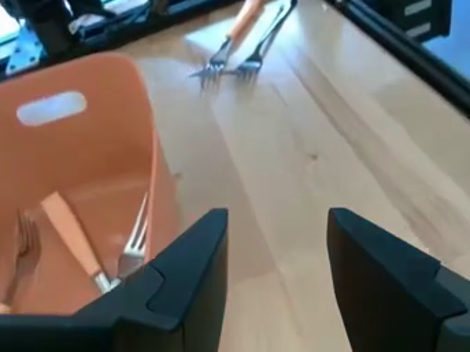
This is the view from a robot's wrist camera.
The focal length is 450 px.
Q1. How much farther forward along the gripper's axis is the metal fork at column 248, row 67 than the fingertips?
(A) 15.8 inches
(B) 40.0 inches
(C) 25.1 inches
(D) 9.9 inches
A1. (A)

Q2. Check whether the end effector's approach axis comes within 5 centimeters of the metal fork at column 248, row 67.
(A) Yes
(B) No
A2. (A)

